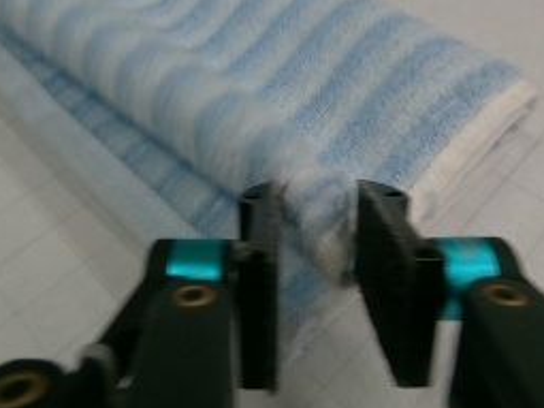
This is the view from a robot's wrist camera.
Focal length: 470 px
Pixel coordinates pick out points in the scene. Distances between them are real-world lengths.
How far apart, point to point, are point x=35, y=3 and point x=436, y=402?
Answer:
About 19.5 centimeters
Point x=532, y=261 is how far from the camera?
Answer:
About 13.9 centimeters
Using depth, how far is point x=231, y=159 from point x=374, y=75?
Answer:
About 4.5 centimeters
